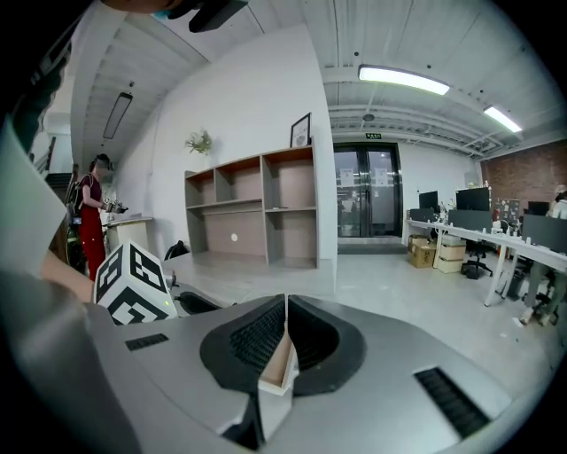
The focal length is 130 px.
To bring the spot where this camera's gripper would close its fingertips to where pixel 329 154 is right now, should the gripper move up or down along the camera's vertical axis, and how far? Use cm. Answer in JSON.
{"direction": "up", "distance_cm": 32.8}

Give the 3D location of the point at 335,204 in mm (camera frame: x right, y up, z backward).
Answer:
(180, 92, -462)

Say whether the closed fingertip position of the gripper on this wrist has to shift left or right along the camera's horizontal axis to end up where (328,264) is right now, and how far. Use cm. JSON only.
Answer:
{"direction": "right", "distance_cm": 15.6}

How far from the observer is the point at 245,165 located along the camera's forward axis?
0.495m

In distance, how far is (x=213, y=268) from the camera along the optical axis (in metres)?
0.441

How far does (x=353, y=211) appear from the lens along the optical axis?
2187mm

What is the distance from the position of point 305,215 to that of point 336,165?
6.914 ft

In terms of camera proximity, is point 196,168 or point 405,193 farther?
point 405,193

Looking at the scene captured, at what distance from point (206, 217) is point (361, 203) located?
91.27 inches

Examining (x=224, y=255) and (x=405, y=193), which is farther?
(x=405, y=193)

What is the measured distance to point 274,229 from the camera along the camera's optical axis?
0.526 m

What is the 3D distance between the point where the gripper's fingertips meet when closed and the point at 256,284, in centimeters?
26.3

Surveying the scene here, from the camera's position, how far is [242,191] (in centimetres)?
56.2

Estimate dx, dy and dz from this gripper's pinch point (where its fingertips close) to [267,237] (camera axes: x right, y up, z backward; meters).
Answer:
(-0.057, 0.028, -0.356)

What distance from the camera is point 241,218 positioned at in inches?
22.96

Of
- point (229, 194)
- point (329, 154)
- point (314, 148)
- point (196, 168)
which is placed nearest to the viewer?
point (314, 148)

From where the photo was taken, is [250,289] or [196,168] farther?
[196,168]

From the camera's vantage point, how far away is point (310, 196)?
481 mm

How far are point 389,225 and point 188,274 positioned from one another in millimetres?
2768

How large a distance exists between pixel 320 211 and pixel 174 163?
3.195ft

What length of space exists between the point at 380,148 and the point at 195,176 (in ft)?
8.982

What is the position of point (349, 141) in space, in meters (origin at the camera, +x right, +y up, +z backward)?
(1.090, 1.508, -1.918)

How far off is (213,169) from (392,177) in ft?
8.741

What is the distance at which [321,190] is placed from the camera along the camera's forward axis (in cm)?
46.6

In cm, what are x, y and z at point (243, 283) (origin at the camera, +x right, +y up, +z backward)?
(-11.5, -14.6, -34.4)

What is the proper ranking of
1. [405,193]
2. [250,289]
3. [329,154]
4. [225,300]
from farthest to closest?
1. [405,193]
2. [329,154]
3. [250,289]
4. [225,300]

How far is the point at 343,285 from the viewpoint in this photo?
126.5 cm
